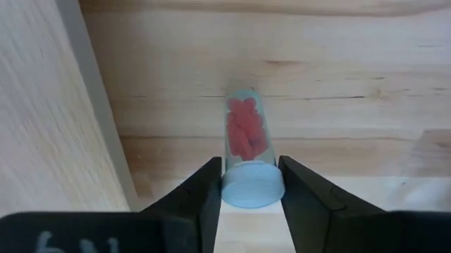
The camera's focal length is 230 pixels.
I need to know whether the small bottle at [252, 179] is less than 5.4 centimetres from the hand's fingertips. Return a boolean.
true
